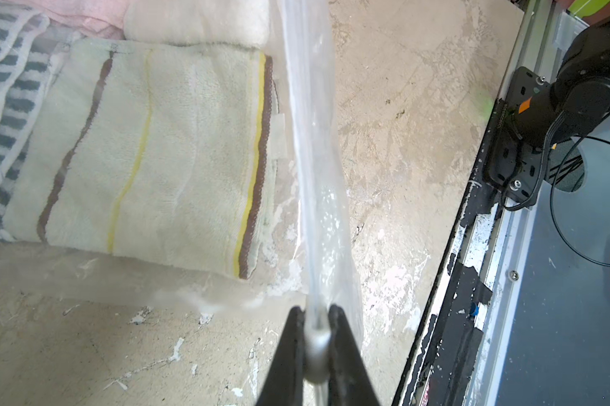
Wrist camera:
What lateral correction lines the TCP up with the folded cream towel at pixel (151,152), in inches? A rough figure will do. left by 5
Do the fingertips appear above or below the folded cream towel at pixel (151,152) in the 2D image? below
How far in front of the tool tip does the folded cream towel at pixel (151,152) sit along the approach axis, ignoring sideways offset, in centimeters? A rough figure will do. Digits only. 14
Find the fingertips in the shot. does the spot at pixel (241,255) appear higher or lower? higher
